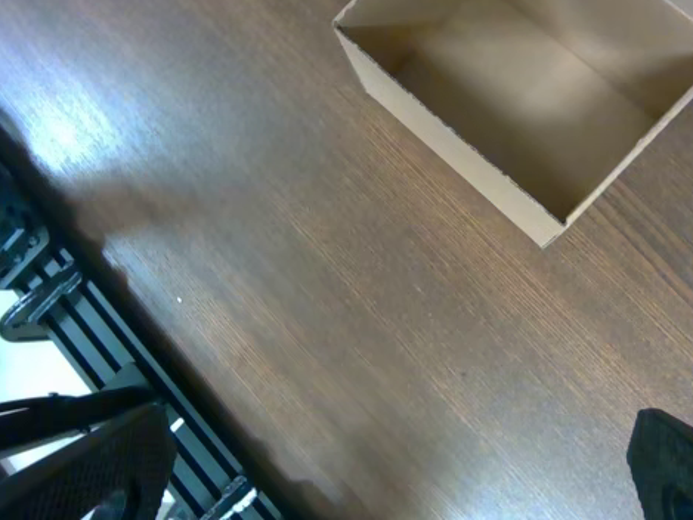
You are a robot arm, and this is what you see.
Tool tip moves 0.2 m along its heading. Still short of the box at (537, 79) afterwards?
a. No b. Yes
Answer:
b. Yes
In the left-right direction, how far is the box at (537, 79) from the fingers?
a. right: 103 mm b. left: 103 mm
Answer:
a. right: 103 mm
